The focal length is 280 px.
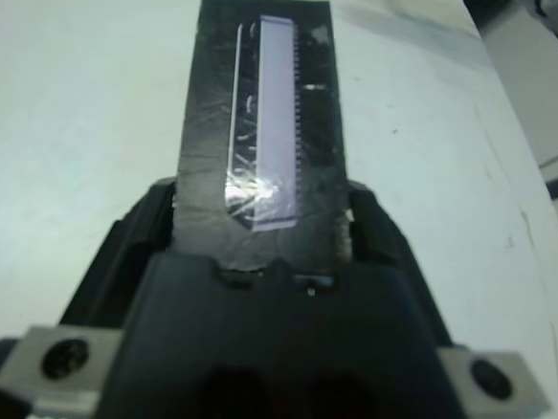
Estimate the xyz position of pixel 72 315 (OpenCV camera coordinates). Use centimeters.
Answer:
(-4.5, 2.3, 5.8)

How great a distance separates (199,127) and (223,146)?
12 mm

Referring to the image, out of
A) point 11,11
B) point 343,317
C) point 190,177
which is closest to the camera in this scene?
point 343,317

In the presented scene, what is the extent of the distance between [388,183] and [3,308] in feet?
0.623

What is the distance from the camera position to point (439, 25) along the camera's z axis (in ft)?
1.049

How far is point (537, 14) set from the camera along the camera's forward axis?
27.2cm

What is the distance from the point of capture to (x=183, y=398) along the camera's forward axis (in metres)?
0.038

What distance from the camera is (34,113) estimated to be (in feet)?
0.388

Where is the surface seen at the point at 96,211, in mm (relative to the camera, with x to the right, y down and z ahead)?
(-75, 1, 110)

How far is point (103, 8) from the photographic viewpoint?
160mm

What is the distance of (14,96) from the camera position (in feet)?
0.388

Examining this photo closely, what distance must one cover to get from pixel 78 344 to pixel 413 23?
0.374 meters

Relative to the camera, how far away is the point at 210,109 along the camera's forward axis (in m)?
0.101

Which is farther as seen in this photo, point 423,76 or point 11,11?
point 423,76

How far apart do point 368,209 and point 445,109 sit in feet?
0.656

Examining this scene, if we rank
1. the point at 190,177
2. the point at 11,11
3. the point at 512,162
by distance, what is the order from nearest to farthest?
1. the point at 190,177
2. the point at 11,11
3. the point at 512,162

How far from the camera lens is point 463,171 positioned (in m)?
0.210

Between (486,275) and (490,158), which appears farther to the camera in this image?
(490,158)

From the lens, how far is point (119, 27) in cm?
15.7

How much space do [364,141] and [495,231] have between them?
0.104 m

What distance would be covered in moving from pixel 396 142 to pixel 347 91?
50 millimetres

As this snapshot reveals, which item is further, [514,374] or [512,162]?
[512,162]

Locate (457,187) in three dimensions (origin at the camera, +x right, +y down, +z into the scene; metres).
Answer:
(0.120, -0.015, 0.200)
